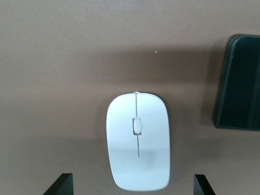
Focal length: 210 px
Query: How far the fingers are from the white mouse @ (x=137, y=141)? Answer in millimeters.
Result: 39
